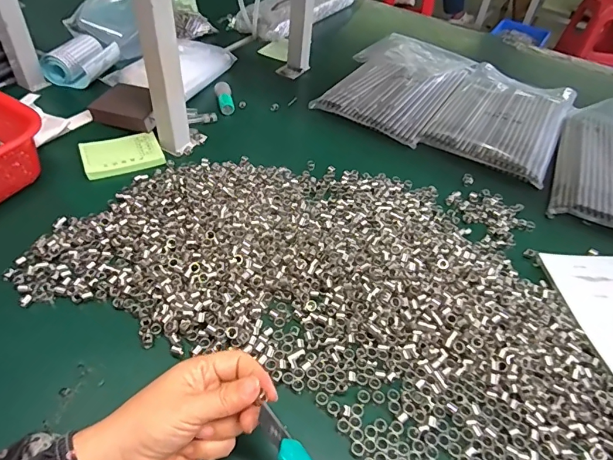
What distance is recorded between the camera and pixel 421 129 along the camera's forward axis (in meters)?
0.681

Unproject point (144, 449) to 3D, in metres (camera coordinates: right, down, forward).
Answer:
(-0.099, 0.134, 0.267)

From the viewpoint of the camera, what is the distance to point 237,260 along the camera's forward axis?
0.442m

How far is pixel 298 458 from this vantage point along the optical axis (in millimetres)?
270

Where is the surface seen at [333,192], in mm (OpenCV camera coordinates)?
(35, -48, 558)

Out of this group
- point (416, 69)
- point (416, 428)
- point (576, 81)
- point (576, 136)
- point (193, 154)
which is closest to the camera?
point (416, 428)

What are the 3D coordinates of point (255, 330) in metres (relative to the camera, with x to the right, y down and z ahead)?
(-0.047, 0.091, 0.398)

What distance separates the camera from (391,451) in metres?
0.334

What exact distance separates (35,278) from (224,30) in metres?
0.693

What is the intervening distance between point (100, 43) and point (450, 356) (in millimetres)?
764

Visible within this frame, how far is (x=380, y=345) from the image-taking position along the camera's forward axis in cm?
39.9

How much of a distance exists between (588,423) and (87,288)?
0.461 metres

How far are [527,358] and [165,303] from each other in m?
0.333

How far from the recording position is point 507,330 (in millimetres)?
407

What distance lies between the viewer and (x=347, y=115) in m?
0.700

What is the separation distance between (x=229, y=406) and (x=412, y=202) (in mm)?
361

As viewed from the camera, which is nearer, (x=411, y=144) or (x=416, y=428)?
(x=416, y=428)

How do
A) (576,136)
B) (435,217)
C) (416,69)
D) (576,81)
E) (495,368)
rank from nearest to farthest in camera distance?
(495,368) → (435,217) → (576,136) → (416,69) → (576,81)

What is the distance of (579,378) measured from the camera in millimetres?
384

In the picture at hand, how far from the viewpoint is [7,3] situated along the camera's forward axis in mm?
625

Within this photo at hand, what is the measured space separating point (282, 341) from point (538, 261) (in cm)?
31.2

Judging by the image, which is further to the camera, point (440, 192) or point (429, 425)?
point (440, 192)

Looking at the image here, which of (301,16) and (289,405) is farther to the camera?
(301,16)
